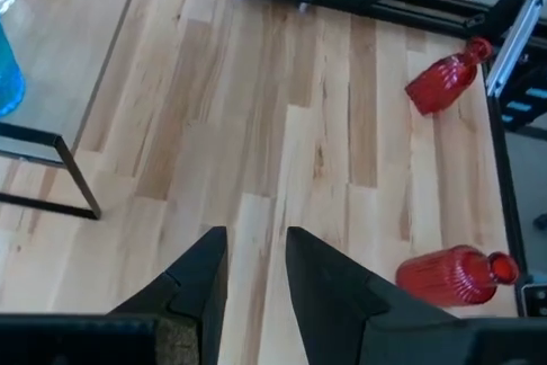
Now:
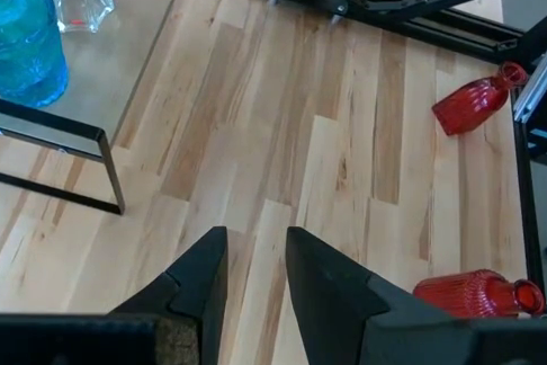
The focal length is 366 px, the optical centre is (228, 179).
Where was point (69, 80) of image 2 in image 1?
[26, 88]
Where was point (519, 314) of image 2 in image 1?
[497, 288]
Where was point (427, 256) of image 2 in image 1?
[408, 236]
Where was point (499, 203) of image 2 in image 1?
[477, 178]
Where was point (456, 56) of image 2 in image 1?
[426, 35]
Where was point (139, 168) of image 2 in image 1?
[113, 171]
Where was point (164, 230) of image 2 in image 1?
[143, 232]
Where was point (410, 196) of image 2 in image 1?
[388, 178]
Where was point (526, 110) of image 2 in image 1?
[498, 84]
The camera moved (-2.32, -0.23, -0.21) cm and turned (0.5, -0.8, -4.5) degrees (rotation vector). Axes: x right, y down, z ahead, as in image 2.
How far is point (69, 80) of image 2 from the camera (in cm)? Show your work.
Match in image 1: (26, 88)
Lens distortion: small
Without the rotation = (26, 88) rotated by (-0.5, 0.8, 4.5) degrees = (41, 77)
Parallax in x = 41 − 69 = -28 px
Pixels from centre = 41 − 228 = -187 px
Depth = (focal length × move right − pixels from centre × move ahead) ÷ parallax = (366 × (-2.32) − (-187) × (-0.21)) ÷ (-28) = (-849.12 − 39.27) ÷ (-28) = -888.39 ÷ (-28) = 31.7 cm
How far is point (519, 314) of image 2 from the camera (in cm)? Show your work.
Match in image 1: (497, 288)
Lens distortion: small
Without the rotation = (497, 288) rotated by (-0.5, 0.8, 4.5) degrees = (496, 314)
Parallax in x = 496 − 519 = -23 px
Pixels from centre = 496 − 228 = 268 px
Depth = (focal length × move right − pixels from centre × move ahead) ÷ parallax = (366 × (-2.32) − 268 × (-0.21)) ÷ (-23) = (-849.12 − (-56.28)) ÷ (-23) = -792.84 ÷ (-23) = 34.5 cm
